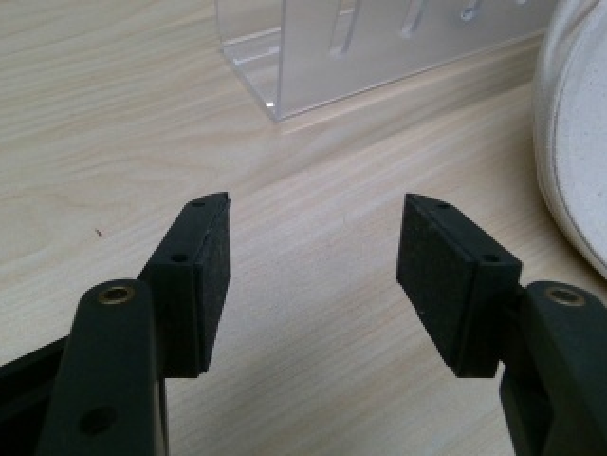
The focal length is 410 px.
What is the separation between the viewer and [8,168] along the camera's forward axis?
16.5 centimetres

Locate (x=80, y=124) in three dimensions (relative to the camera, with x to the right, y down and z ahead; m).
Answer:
(-0.101, -0.047, 0.182)

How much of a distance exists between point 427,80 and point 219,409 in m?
0.190

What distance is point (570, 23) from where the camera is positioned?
0.178 meters

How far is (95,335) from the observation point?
0.061 meters

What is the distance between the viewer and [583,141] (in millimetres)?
170

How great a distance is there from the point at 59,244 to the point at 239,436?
0.095 metres

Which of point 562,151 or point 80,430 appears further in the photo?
point 562,151

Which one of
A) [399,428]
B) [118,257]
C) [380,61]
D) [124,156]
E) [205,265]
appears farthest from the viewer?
[380,61]

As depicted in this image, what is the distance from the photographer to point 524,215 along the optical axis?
0.587 feet

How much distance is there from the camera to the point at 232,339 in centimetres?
13.7

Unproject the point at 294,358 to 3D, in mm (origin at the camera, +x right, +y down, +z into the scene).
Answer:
(-3, 43, 136)

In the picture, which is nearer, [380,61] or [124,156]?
[124,156]

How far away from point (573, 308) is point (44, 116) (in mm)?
208

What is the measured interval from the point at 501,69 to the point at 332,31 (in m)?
0.120

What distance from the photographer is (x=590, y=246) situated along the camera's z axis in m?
0.158

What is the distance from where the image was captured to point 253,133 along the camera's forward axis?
7.45 inches
